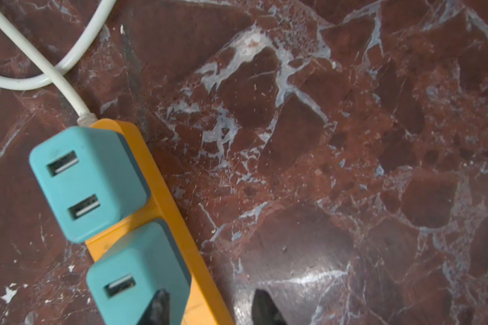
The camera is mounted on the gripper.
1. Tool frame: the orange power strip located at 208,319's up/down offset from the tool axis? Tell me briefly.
About 0.057 m down.
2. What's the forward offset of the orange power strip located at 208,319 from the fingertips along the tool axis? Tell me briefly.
Estimated 0.030 m.
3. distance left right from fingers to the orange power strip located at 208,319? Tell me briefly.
Probably 0.002 m to the right.
